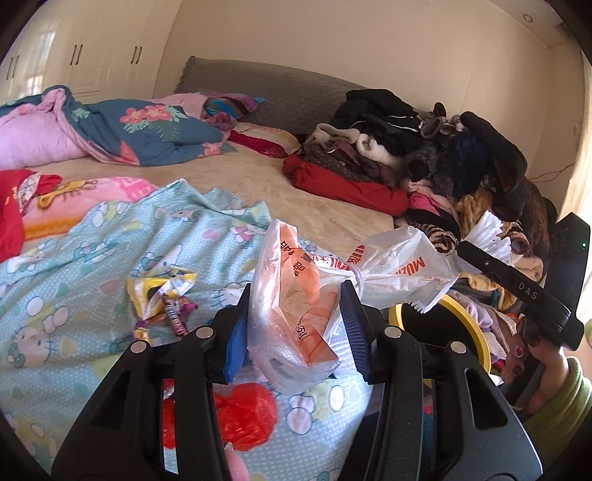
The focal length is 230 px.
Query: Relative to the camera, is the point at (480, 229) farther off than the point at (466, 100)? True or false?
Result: false
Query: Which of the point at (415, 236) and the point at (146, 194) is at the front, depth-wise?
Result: the point at (415, 236)
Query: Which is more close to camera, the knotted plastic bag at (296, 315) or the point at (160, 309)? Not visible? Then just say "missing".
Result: the knotted plastic bag at (296, 315)
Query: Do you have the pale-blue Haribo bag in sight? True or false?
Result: false
